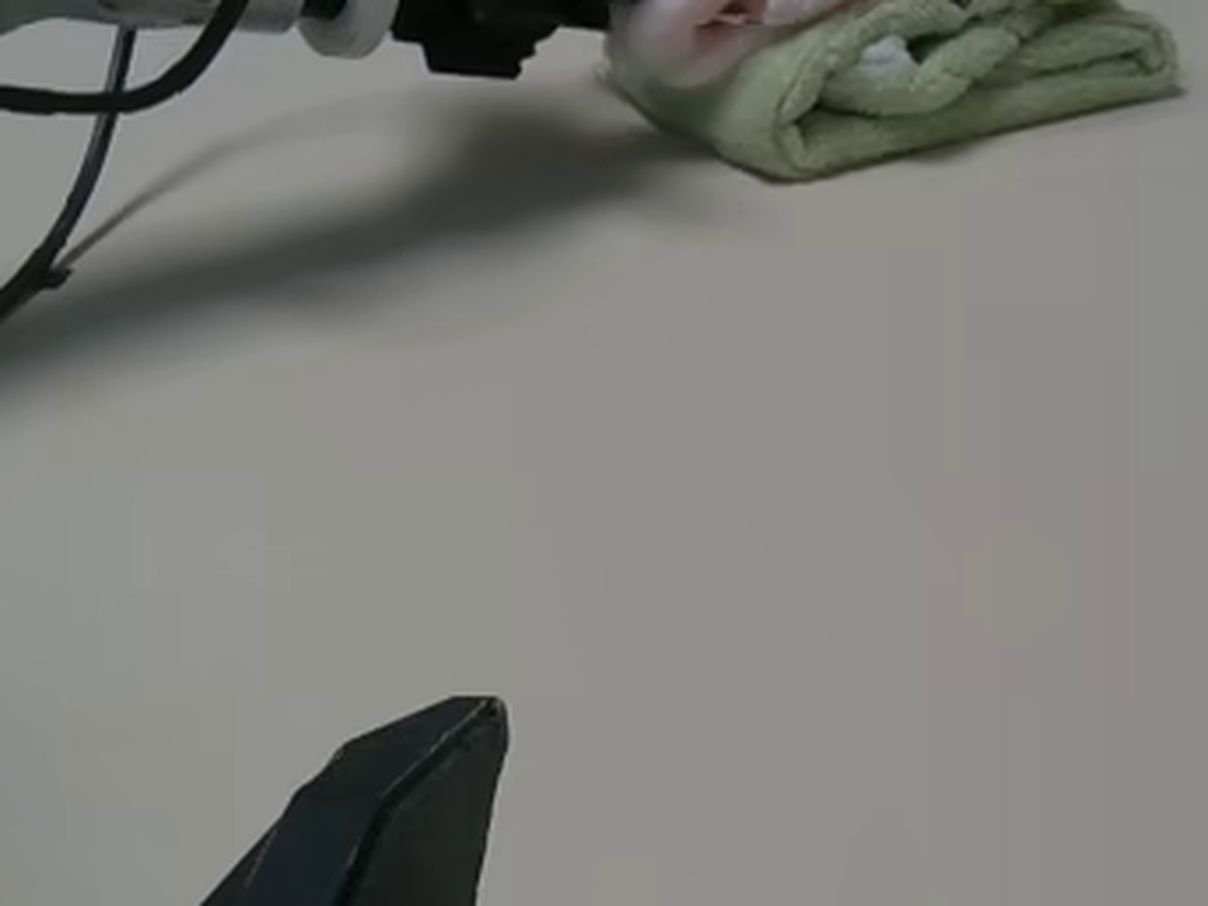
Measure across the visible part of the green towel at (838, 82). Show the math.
Physical span ≈ 17.4 cm
Opposite edges: (658, 124), (1139, 12)
Span in the image = √((1139 − 658)² + (124 − 12)²) = 494 px
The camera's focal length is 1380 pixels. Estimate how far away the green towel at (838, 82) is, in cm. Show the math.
Depth = focal length × physical span / span in the image = 1380 × 17.4 / 494 = 48.6 cm
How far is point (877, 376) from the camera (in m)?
0.346
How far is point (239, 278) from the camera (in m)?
0.395
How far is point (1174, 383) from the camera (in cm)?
34.0
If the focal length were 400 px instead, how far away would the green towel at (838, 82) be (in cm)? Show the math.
Depth = focal length × physical span / span in the image = 400 × 17.4 / 494 = 14.1 cm
